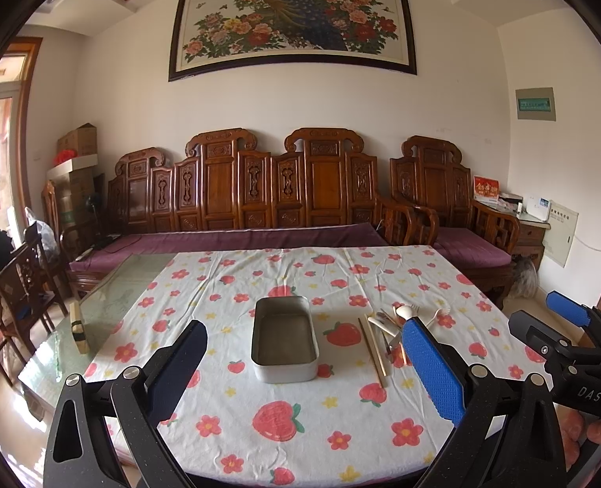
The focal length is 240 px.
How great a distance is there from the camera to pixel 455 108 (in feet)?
4.423

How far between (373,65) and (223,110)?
1.067 metres

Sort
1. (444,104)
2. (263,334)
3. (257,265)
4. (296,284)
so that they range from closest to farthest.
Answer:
(263,334), (296,284), (257,265), (444,104)

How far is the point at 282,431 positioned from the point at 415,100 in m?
1.892

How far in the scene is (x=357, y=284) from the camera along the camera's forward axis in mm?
692

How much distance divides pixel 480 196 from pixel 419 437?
185.0cm

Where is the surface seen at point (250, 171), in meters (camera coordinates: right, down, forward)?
(-0.325, -0.470, 1.495)

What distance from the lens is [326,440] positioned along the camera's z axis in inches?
10.72

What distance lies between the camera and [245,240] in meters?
1.327

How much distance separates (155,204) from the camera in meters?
1.520

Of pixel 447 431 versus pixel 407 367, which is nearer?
pixel 447 431

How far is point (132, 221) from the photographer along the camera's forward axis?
1532mm

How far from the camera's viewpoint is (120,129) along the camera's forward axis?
1.386 meters

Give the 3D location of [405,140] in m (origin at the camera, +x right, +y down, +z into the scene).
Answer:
(0.726, -0.726, 1.466)

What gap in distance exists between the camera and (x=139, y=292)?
0.645 meters

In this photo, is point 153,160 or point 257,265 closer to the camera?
point 257,265

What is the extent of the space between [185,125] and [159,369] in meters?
1.787

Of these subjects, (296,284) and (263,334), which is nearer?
(263,334)

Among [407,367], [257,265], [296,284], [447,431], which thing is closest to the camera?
[447,431]

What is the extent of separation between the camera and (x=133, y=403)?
4.8 cm

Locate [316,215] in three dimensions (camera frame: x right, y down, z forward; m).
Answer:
(0.100, -0.179, 1.532)

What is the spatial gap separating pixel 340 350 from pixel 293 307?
0.156 m

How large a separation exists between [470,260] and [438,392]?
124.0 cm
